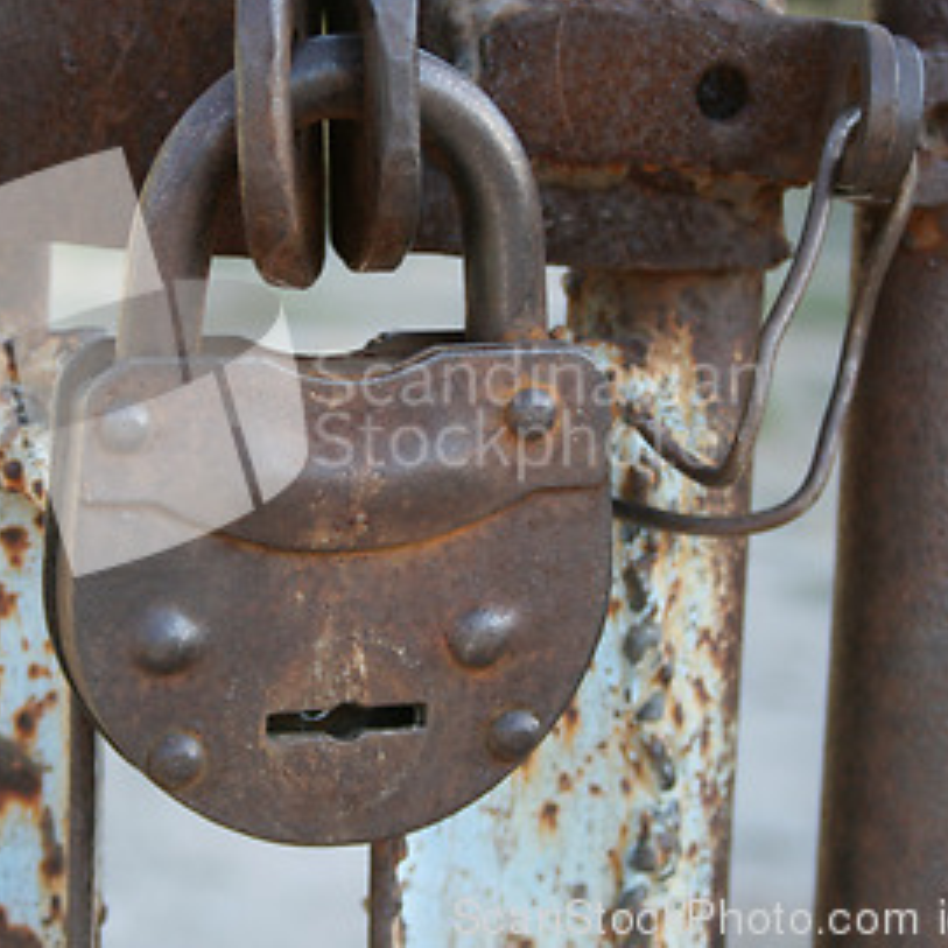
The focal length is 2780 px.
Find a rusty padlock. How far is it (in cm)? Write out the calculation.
Position in the image: (330, 512)
Edge pixels: (295, 841), (358, 50)
Apparent size = √((358 − 295)² + (841 − 50)²) = 794 px
Physical size ≈ 12.0 cm
Distance = focal length × physical size ÷ apparent size = 2780 × 12.0 ÷ 794 = 42.0 cm
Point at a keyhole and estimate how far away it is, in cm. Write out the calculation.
Position in the image: (344, 722)
Edge pixels: (267, 725), (421, 715)
Apparent size = √((421 − 267)² + (725 − 715)²) = 154 px
Physical size ≈ 2.4 cm
Distance = focal length × physical size ÷ apparent size = 2780 × 2.4 ÷ 154 = 43.3 cm
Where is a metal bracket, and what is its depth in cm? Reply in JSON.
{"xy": [526, 19], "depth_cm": 47.5}
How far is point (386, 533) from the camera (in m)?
0.421
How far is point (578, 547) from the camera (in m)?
0.432
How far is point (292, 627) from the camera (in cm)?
42.0
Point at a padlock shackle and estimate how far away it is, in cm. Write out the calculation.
Position in the image: (320, 99)
Edge pixels: (134, 222), (533, 183)
Apparent size = √((533 − 134)² + (222 − 183)²) = 401 px
Physical size ≈ 6.1 cm
Distance = focal length × physical size ÷ apparent size = 2780 × 6.1 ÷ 401 = 42.3 cm
